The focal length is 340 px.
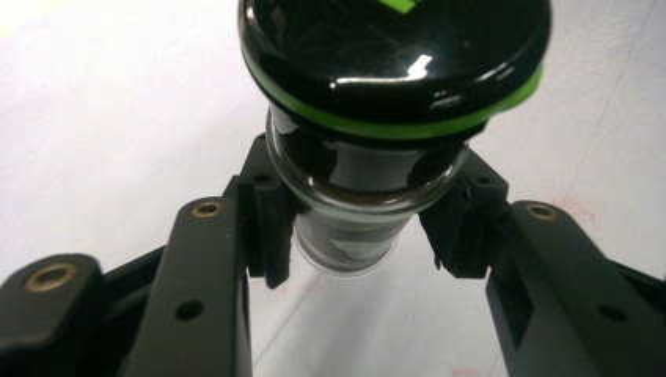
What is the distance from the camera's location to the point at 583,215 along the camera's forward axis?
0.637ft

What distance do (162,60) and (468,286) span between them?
0.250 metres

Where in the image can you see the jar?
[368,181]

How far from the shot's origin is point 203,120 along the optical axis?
221mm

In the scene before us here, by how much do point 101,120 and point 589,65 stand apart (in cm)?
34.3

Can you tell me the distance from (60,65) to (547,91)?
0.343 m

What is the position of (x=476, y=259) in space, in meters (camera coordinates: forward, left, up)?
(0.087, -0.037, -0.018)

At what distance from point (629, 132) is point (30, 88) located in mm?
400

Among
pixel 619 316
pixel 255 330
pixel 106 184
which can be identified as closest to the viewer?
pixel 619 316

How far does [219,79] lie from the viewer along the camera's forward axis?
0.237 m

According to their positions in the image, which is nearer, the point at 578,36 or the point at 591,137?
the point at 591,137

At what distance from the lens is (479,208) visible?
0.081 m

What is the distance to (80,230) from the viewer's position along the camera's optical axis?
0.187 meters

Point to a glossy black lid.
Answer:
(391, 55)

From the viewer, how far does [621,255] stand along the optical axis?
184mm

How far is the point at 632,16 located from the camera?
0.896 ft

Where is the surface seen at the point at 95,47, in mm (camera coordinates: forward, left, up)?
(249, 175, 104)

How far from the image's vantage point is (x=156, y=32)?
0.257 meters

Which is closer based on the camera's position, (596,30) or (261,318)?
(261,318)
